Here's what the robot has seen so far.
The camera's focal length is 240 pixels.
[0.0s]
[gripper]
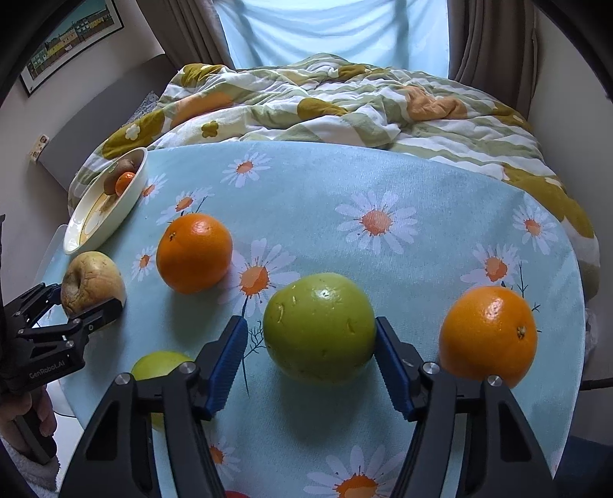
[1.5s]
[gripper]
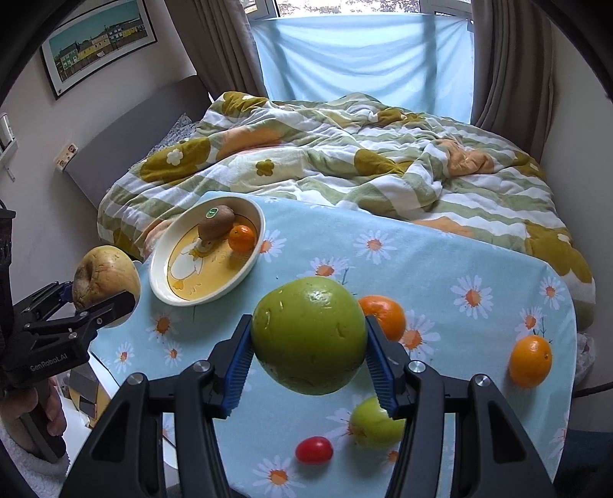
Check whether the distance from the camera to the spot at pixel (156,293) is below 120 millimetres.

no

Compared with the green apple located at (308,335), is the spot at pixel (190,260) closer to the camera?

no

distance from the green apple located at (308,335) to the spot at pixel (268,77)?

1694 millimetres

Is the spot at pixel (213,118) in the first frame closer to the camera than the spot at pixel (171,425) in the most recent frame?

no

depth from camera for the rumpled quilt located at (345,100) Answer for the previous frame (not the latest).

623 millimetres

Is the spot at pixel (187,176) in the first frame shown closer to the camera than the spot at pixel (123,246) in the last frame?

yes

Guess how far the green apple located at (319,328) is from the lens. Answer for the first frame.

90 millimetres

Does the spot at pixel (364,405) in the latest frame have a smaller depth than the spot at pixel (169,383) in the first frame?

no

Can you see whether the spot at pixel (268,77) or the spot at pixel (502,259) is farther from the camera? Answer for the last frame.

the spot at pixel (268,77)

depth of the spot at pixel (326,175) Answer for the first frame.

198 millimetres

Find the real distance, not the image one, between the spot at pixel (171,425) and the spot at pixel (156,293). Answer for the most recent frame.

177 millimetres

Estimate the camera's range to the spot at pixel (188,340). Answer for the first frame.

147 millimetres

